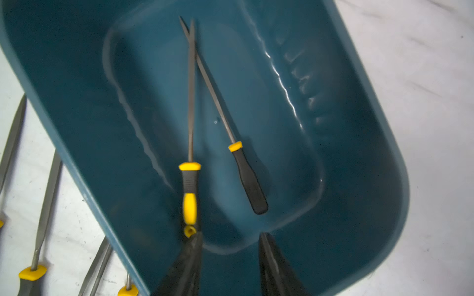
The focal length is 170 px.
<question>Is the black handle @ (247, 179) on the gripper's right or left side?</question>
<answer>right</answer>
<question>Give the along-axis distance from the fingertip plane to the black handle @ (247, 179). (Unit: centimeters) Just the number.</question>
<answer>5.5</answer>
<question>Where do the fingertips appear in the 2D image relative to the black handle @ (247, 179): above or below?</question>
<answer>below</answer>
